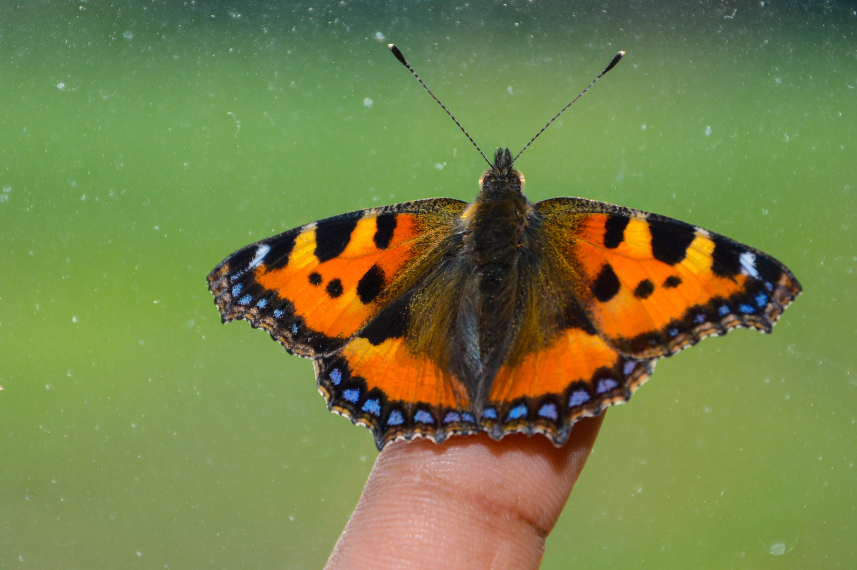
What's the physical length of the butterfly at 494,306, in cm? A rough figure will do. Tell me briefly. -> Looks like 5cm.
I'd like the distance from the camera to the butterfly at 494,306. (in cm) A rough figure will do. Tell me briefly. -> Somewhere near 8cm.
